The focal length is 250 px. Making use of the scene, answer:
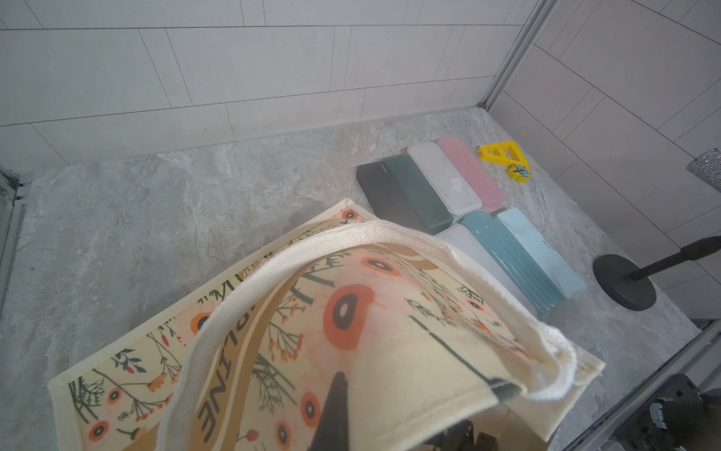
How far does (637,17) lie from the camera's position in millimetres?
546

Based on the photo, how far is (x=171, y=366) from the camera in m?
0.327

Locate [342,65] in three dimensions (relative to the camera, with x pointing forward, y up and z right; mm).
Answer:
(556, 353, -20)

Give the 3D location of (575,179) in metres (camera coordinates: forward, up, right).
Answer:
(0.710, 0.150, 0.635)

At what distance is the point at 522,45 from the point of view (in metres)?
0.691

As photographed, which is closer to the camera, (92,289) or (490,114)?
(92,289)

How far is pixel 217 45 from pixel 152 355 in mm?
474

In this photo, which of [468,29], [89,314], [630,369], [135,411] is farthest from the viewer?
[468,29]

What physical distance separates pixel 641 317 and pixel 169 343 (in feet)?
2.749

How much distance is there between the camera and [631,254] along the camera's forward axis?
2.074 feet

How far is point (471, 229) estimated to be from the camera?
518 mm

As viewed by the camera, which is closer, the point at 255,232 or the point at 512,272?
the point at 255,232

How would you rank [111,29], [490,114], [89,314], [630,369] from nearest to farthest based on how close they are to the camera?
[89,314] → [111,29] → [630,369] → [490,114]

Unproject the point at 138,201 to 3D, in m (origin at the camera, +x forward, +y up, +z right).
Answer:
(0.446, 0.057, -0.378)

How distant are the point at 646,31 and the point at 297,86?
756 millimetres

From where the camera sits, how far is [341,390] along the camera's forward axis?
0.279 feet

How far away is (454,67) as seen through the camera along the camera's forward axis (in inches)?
26.56

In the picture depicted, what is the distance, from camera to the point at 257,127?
1.889 feet

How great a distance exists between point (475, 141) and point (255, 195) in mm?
602

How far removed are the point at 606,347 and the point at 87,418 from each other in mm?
784

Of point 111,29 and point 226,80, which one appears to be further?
point 226,80

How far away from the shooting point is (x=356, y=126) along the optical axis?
0.647 m

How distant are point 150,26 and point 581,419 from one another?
87.4 centimetres
